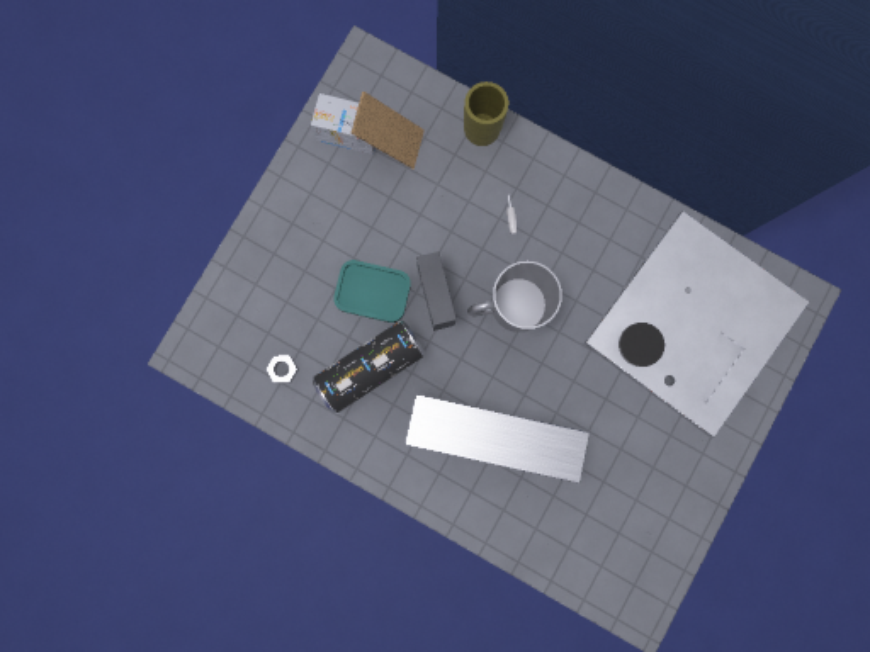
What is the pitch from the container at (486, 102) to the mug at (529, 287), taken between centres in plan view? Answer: 236 millimeters
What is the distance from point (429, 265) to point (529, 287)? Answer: 141 millimeters
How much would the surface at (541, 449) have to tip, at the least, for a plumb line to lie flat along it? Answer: 90°
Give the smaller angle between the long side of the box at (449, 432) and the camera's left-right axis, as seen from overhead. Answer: 12°
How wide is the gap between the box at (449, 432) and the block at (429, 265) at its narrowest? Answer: 83 millimeters
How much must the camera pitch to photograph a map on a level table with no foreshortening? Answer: 6°
